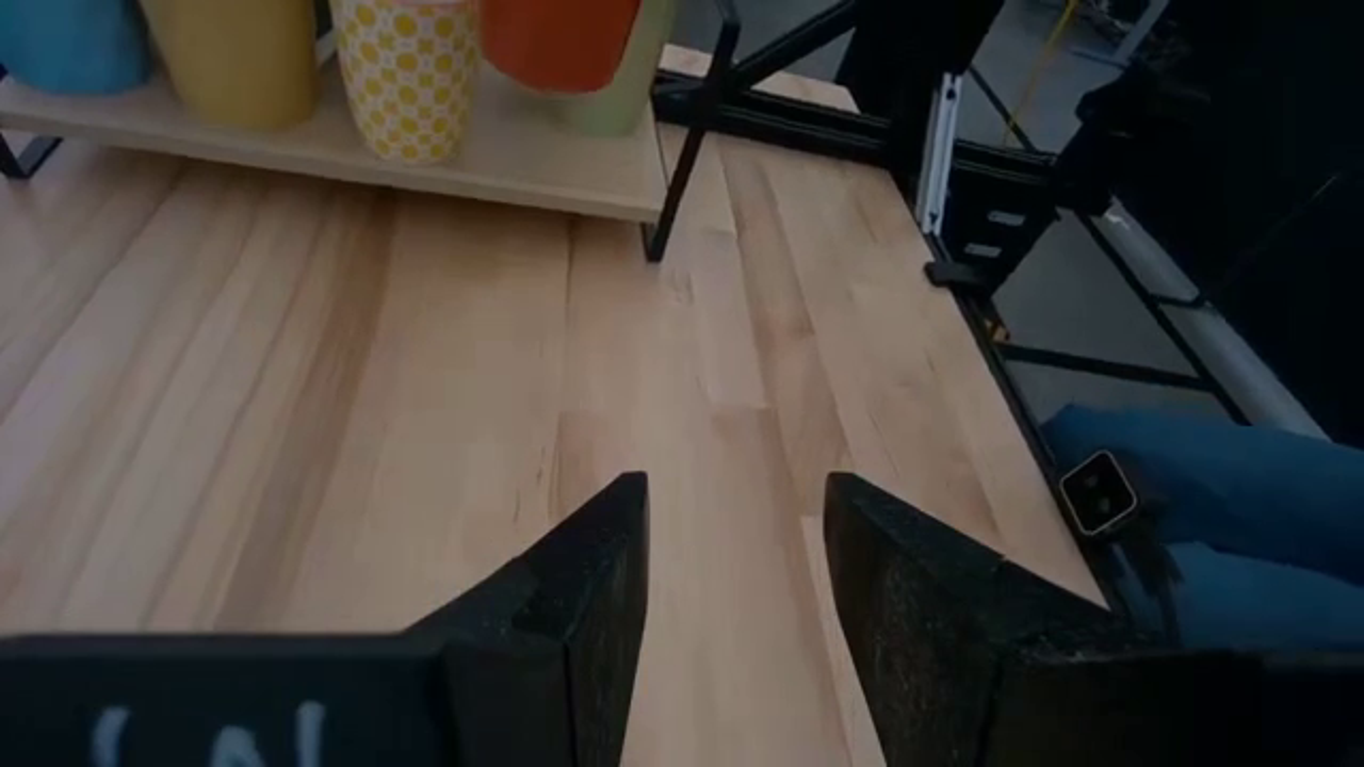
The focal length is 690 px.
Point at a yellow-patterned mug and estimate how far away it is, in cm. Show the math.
Position in the image: (406, 41)
Opposite edges: (346, 82), (474, 82)
Apparent size = 474 - 346 = 128 px
True size: about 7.4 cm
Distance = focal length * true size / apparent size = 690 * 7.4 / 128 = 39.9 cm
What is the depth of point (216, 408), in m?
0.348
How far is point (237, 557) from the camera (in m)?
0.303
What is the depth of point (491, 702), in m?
0.040
